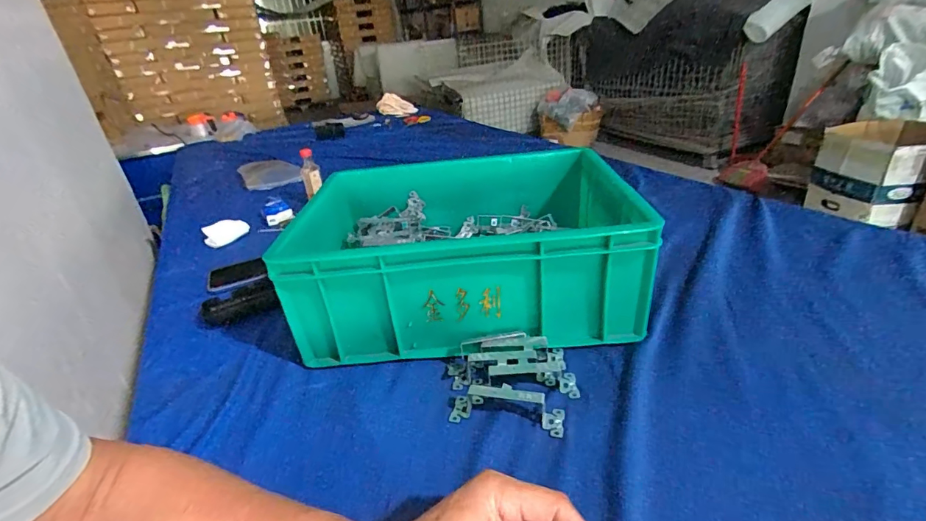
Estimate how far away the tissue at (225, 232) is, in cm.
84.0
